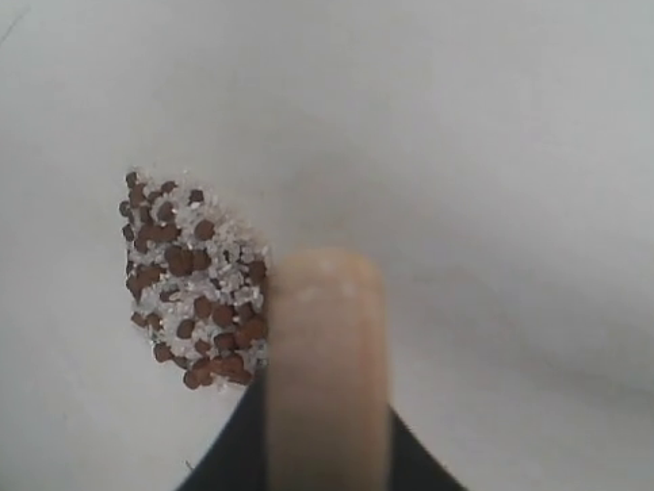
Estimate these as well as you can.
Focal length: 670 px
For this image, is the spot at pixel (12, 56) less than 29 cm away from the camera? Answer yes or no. No.
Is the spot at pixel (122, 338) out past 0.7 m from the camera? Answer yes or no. No.
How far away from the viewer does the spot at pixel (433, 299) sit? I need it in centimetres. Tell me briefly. Looking through the camera, the spot at pixel (433, 299) is about 17.1 cm away.
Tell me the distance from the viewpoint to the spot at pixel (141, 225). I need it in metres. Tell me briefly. The camera is separated from the spot at pixel (141, 225) by 0.276 m.
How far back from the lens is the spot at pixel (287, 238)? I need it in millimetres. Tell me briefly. The spot at pixel (287, 238) appears at a camera distance of 213 mm.
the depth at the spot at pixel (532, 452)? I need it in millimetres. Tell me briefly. Measured from the camera, the spot at pixel (532, 452) is 152 mm away.
